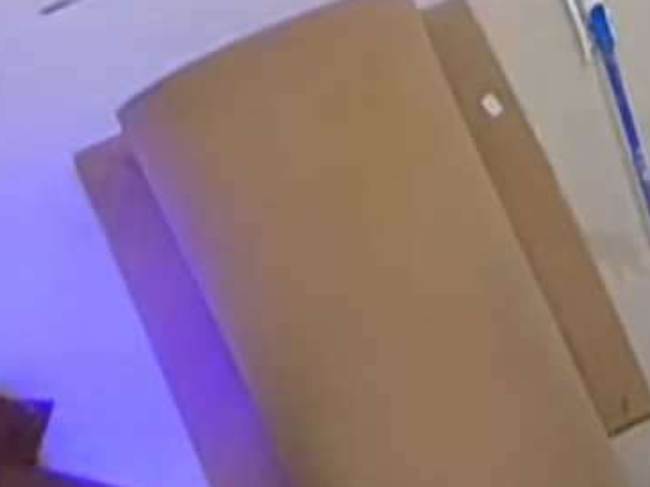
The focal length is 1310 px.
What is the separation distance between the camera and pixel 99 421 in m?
0.51

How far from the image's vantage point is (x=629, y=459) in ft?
1.63

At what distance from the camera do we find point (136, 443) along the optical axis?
0.51 m

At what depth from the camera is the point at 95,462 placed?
512 mm

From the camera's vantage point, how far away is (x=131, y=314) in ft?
1.64

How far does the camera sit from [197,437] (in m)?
0.50

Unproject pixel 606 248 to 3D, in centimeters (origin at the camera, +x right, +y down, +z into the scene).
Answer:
(10.7, 0.2, 49.5)

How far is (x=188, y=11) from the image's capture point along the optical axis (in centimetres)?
49.8

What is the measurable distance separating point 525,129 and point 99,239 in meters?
0.17

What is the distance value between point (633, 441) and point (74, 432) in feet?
0.70

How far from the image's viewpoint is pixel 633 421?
49.3cm

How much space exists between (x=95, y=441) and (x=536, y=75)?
22.0 cm

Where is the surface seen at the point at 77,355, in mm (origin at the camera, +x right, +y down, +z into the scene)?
(-94, 43, 507)

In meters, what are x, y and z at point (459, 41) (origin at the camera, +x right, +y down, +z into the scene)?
(0.050, -0.075, 0.485)

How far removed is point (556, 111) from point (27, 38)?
20.3 centimetres

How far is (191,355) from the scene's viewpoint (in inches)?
19.71

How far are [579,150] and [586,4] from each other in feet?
0.18
